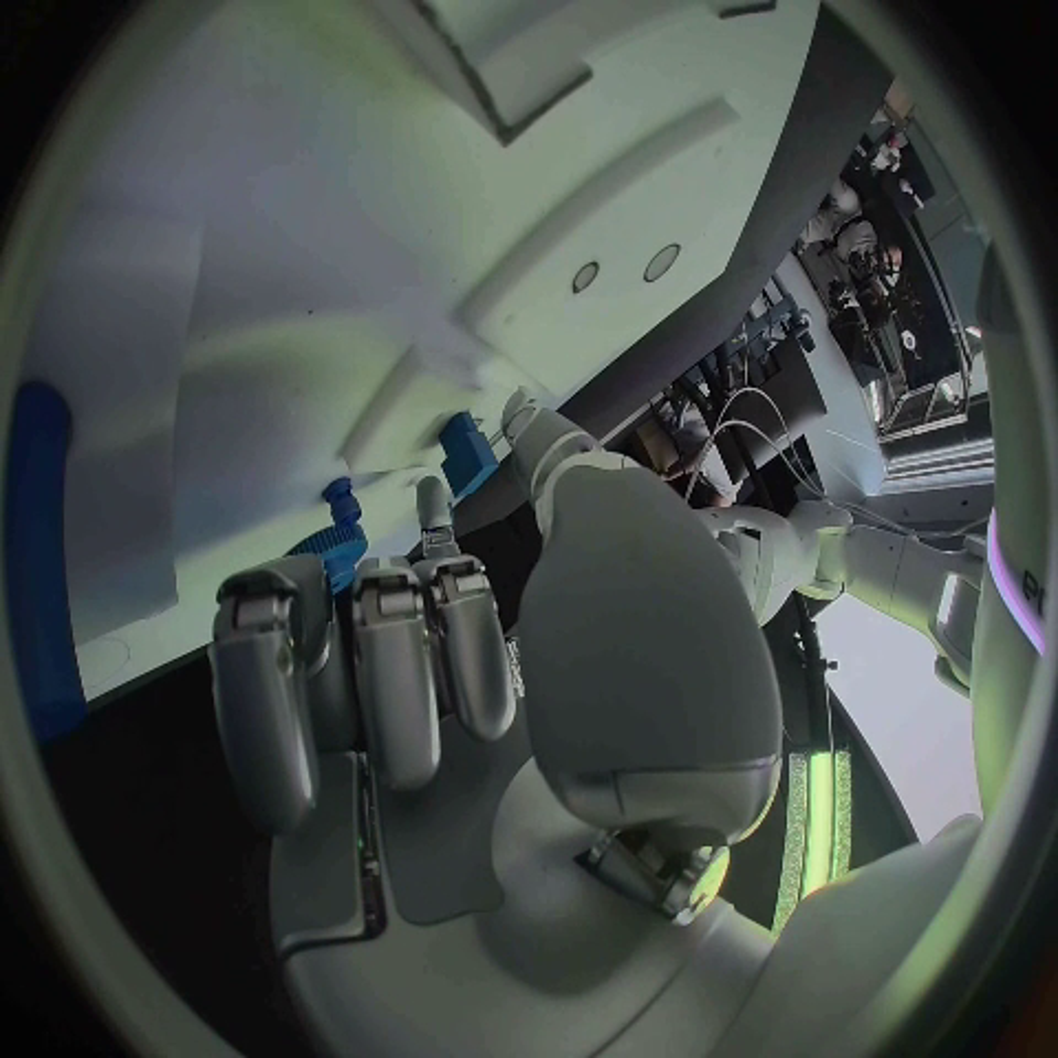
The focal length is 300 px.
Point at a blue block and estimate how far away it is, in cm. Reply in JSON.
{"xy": [472, 461], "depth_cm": 12.3}
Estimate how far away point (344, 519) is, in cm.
12.1
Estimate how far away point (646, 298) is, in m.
0.13
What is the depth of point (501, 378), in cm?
13.0
